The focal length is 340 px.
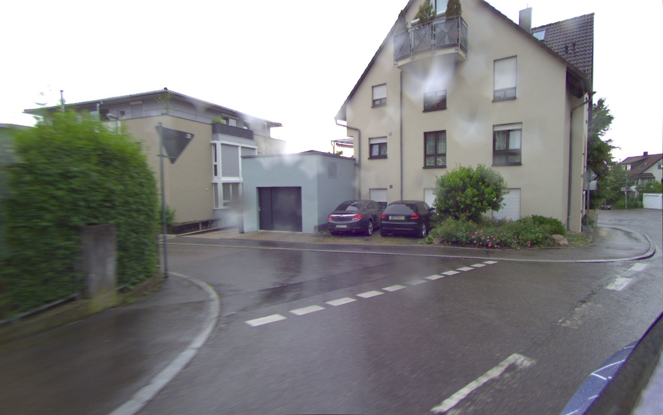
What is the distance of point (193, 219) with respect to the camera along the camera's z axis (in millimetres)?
22866

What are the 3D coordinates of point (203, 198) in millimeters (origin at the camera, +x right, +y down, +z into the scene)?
(-8552, -318, 23669)

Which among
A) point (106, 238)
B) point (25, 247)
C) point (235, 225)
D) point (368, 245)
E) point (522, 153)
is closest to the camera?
point (25, 247)

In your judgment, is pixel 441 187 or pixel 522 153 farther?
pixel 522 153

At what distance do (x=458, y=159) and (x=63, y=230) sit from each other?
51.4ft

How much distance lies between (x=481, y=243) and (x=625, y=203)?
6978 cm

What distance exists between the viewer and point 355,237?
13.8 meters

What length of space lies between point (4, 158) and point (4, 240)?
84cm

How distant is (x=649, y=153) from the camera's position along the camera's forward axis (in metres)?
70.8

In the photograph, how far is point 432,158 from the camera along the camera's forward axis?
1744 cm

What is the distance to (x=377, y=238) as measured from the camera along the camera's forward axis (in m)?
13.7

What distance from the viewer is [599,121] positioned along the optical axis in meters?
28.1

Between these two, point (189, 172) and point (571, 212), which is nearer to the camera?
point (571, 212)

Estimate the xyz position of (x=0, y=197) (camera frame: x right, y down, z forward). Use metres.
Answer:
(-3.32, -0.06, 3.48)

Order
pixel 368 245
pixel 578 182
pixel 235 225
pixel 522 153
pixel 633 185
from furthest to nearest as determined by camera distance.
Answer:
1. pixel 633 185
2. pixel 235 225
3. pixel 578 182
4. pixel 522 153
5. pixel 368 245

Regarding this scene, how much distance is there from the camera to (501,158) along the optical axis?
1563cm

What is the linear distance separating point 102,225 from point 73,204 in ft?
1.41

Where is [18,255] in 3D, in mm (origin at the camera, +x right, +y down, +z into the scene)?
(-3255, 528, 3613)

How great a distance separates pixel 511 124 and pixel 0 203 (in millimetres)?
16581

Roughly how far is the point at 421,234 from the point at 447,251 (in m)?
2.97

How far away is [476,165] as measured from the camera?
15953 millimetres

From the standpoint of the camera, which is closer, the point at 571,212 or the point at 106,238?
the point at 106,238

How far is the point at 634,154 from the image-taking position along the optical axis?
250ft
